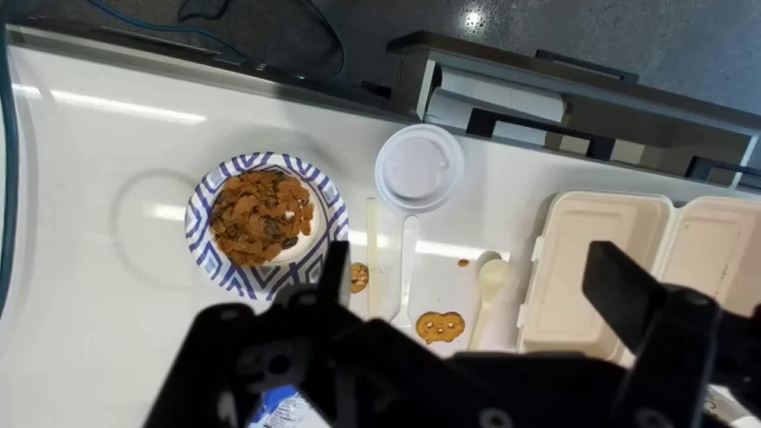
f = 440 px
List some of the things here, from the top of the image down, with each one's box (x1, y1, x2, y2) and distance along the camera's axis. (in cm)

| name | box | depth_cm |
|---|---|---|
| white plastic lid | [375, 124, 464, 213] | 45.7 |
| blue patterned paper bowl | [185, 152, 349, 300] | 45.9 |
| round brown cookie | [416, 311, 465, 344] | 52.2 |

